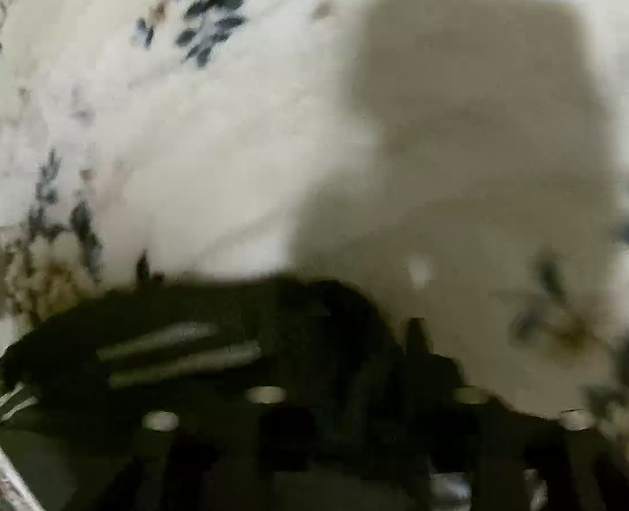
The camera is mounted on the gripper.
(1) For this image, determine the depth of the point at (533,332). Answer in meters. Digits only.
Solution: 0.118
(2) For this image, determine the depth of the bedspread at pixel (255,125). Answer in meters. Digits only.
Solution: 0.131
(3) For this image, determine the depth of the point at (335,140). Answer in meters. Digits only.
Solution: 0.125
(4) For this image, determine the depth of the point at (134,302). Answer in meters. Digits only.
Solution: 0.164
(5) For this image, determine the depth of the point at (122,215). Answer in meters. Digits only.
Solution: 0.156
